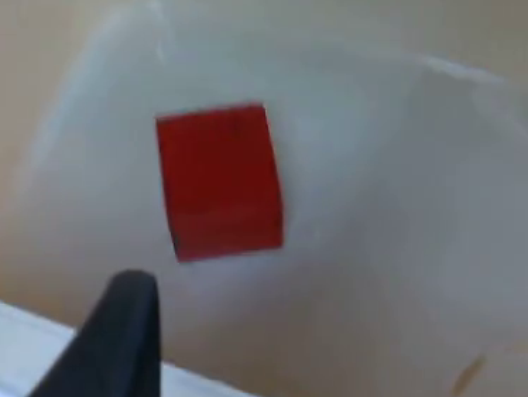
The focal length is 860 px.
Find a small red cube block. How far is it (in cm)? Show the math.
Position in the image: (218, 161)
Endpoints: (209, 110), (231, 254)
Apparent size = sqrt((231 - 209)^2 + (254 - 110)^2) = 146 px
True size: about 6.6 cm
Depth = focal length * true size / apparent size = 860 * 6.6 / 146 = 38.9 cm
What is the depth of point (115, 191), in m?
0.421
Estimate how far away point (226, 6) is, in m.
0.464
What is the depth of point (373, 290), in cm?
38.4
